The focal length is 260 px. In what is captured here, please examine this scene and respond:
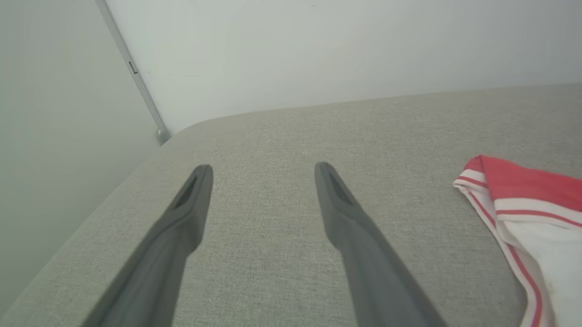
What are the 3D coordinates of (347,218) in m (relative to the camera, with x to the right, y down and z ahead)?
(0.017, 0.016, 0.079)

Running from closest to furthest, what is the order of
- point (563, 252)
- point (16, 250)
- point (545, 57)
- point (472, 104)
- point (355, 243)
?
point (355, 243), point (563, 252), point (472, 104), point (16, 250), point (545, 57)

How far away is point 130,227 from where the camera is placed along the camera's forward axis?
11.75 inches

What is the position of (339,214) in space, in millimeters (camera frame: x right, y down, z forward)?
(15, 16, 81)

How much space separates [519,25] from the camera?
1.722 feet

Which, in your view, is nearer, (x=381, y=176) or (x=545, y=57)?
(x=381, y=176)

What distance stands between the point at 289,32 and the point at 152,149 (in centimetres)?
57.0

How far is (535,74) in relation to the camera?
57.0 cm

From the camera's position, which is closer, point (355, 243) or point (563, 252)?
point (355, 243)

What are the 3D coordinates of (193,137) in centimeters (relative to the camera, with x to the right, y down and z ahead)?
(-18.5, -5.0, 48.1)

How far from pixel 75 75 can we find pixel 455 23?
882 mm

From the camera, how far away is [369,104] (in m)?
0.456

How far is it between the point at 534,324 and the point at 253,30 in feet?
2.268

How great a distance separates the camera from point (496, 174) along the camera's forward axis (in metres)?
0.218

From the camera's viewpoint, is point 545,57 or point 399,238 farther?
point 545,57

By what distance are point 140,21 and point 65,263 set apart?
0.665m

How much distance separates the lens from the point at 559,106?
33.0 cm

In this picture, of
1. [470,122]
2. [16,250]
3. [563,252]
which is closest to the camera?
[563,252]

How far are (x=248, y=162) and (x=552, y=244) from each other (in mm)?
299

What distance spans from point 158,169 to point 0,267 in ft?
1.261

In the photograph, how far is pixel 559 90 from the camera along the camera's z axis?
371 millimetres

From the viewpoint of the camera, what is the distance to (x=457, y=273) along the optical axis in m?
0.193

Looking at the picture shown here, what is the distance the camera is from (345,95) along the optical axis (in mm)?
686
